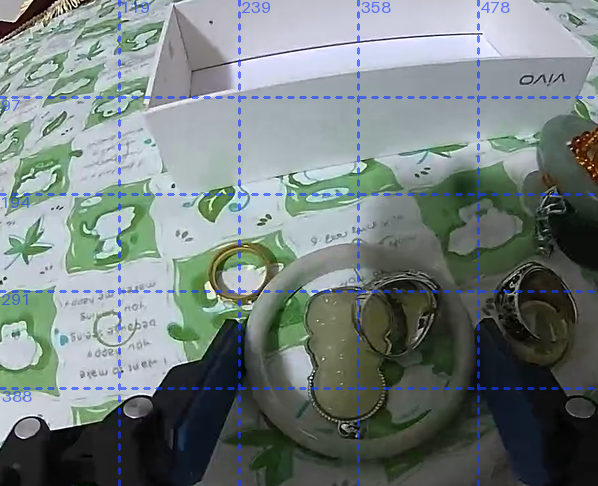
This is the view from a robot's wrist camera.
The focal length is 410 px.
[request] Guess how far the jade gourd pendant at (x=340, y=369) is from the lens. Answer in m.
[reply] 0.117 metres
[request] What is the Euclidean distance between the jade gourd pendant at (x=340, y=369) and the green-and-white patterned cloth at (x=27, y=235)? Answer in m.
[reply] 0.154 metres
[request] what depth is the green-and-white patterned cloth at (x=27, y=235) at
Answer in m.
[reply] 0.163 metres
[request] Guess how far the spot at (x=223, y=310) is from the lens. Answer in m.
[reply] 0.134 metres
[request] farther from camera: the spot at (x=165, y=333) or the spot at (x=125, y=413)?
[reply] the spot at (x=165, y=333)
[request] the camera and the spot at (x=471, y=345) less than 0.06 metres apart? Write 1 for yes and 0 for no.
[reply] 0
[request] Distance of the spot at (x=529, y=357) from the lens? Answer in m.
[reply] 0.105 metres
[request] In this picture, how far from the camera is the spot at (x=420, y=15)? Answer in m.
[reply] 0.202 metres
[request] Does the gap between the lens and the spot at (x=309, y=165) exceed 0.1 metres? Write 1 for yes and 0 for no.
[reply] 1
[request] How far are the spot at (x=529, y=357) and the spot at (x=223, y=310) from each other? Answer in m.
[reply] 0.098 metres
